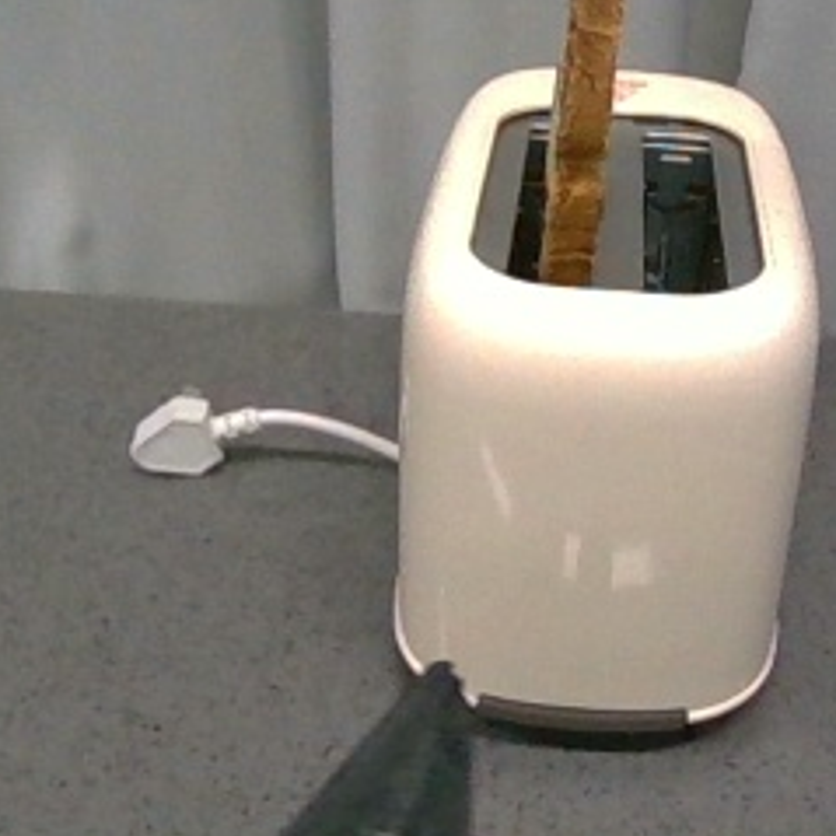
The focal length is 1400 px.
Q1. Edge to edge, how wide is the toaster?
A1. 12.1 cm

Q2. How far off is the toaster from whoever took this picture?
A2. 40.6 cm

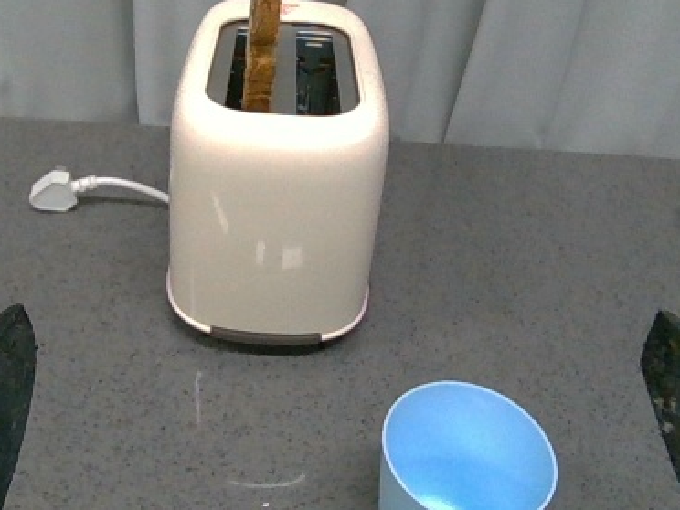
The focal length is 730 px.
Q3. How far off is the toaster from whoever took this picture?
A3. 40.7 cm

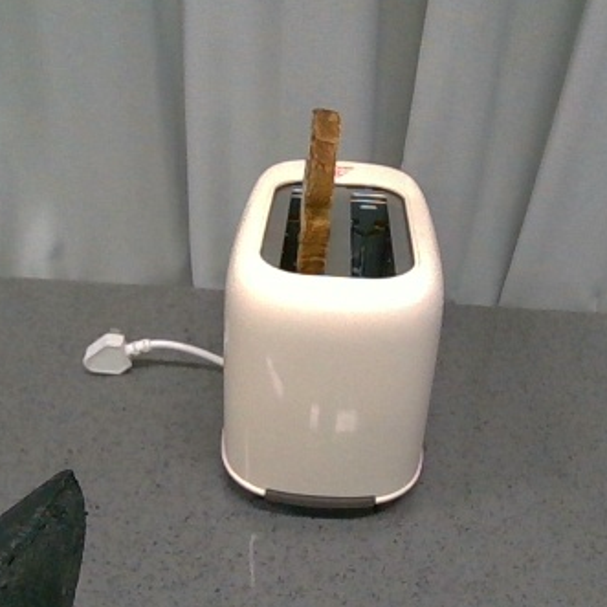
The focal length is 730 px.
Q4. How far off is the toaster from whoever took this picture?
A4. 40.5 cm

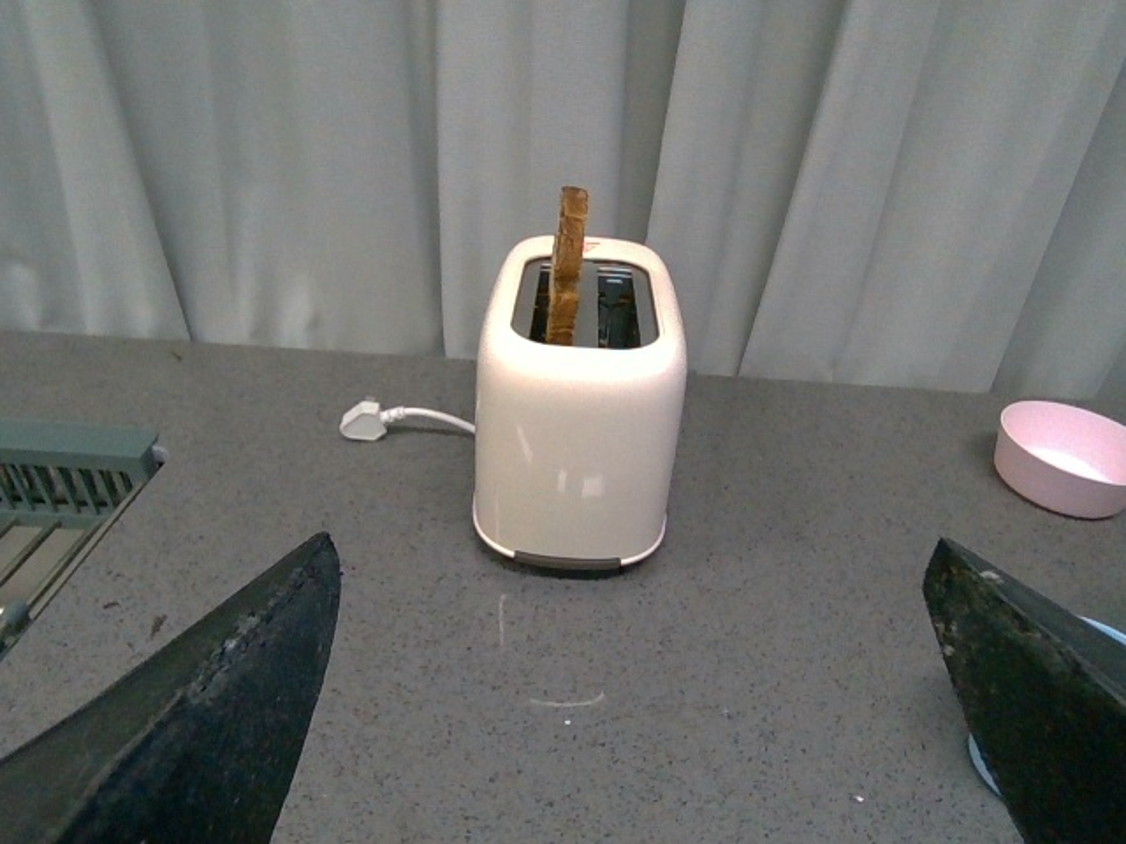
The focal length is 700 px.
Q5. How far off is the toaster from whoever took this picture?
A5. 40.3 cm

